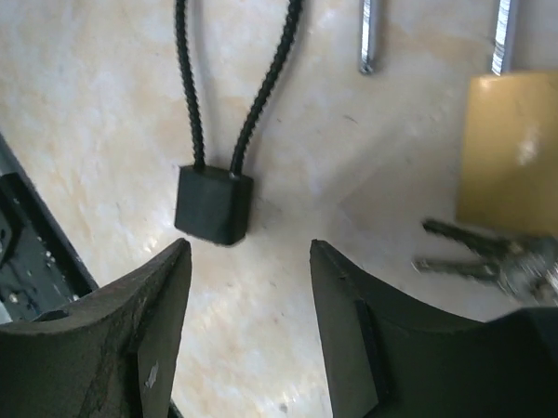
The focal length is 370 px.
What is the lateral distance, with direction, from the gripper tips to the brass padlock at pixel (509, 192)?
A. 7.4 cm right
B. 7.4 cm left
A.
